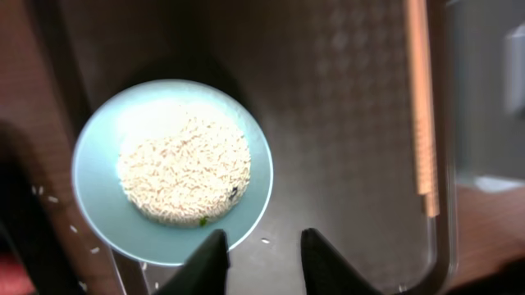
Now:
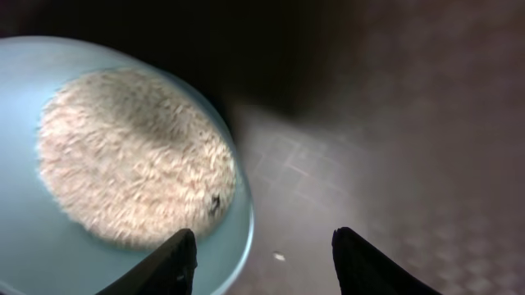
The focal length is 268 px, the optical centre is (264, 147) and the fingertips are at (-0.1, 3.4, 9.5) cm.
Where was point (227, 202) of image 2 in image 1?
[242, 191]
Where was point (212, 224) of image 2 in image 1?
[230, 205]
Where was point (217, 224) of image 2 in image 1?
[233, 206]
